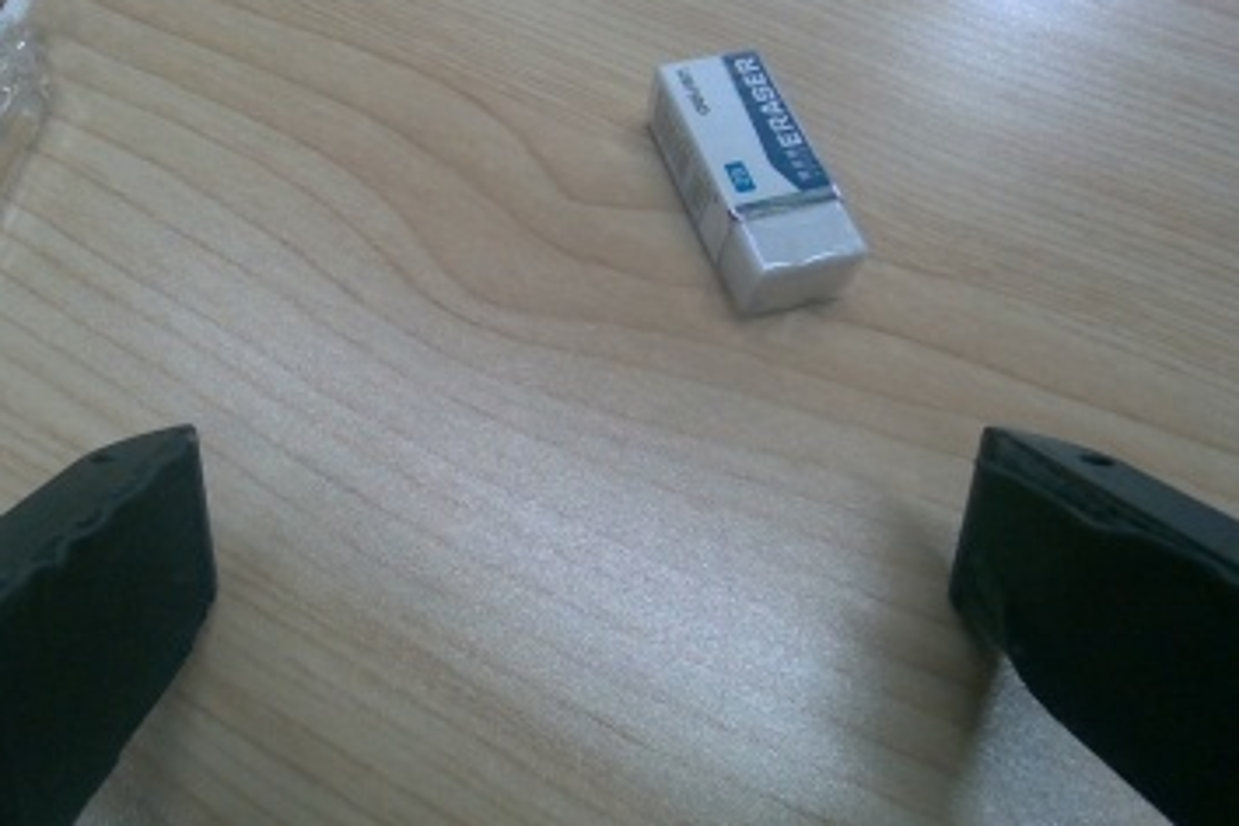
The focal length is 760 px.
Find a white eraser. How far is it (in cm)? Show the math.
Location: (757, 155)
Opposite edges: (688, 209), (811, 150)
Size in the image = √((811 − 688)² + (209 − 150)²) = 136 px
True size ≈ 2.0 cm
Distance = focal length × true size / size in the image = 760 × 2.0 / 136 = 11.2 cm
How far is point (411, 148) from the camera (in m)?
0.130
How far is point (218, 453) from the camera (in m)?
0.105
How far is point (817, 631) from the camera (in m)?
0.094
